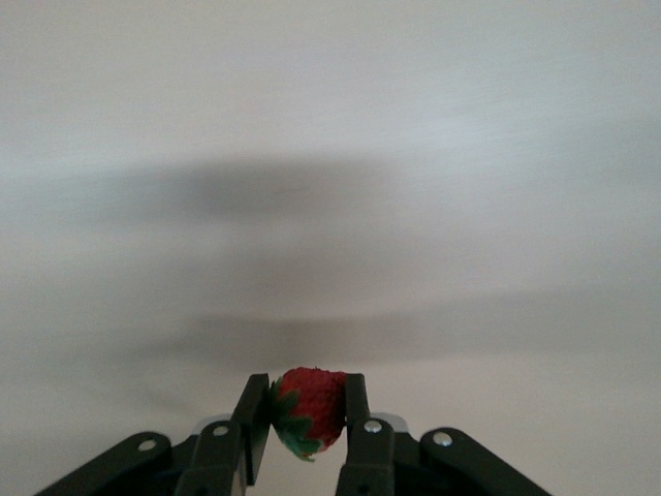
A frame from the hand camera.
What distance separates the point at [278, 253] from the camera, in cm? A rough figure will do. It's 22 centimeters away.
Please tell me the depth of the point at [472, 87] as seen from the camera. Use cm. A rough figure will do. It's 19 centimeters away.
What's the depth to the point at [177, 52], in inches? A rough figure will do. About 8 inches.
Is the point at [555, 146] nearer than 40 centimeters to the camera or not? yes
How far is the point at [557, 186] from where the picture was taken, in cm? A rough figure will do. Around 20 centimeters.
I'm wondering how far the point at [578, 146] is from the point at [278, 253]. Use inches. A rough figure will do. Just about 6 inches.
